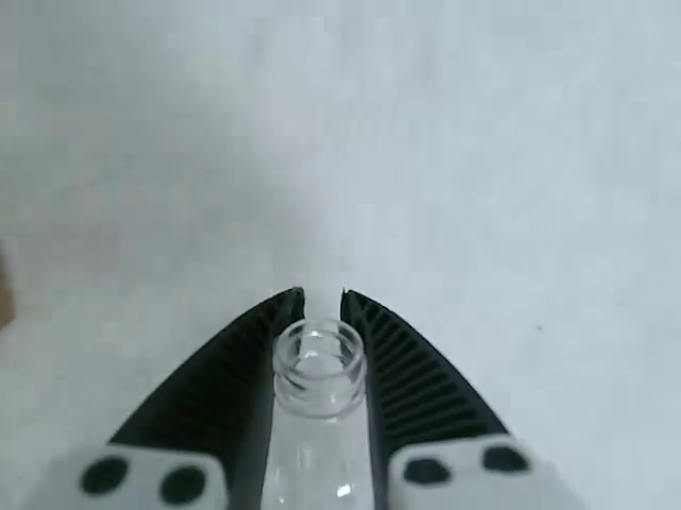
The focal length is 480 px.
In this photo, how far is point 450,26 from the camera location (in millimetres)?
128

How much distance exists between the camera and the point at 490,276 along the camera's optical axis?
0.486ft

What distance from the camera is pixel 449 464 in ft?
0.26

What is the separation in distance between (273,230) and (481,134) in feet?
0.22

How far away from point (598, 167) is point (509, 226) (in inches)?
1.17

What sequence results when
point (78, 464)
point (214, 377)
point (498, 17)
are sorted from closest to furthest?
point (78, 464)
point (214, 377)
point (498, 17)

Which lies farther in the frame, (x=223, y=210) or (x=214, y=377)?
(x=223, y=210)

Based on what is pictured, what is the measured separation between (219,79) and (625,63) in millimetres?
110

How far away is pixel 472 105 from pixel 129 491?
0.391 feet

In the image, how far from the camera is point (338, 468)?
0.17 m

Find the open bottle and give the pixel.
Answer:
(320, 372)

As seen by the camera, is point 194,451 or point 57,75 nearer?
point 194,451

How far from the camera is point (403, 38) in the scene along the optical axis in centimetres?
12.9

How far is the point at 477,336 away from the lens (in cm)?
15.4

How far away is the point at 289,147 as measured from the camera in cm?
13.6

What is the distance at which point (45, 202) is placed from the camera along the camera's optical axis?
0.14 metres

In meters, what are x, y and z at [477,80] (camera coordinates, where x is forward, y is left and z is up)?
(0.132, -0.035, 0.048)

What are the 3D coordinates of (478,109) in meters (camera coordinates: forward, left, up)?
(0.134, -0.036, 0.040)
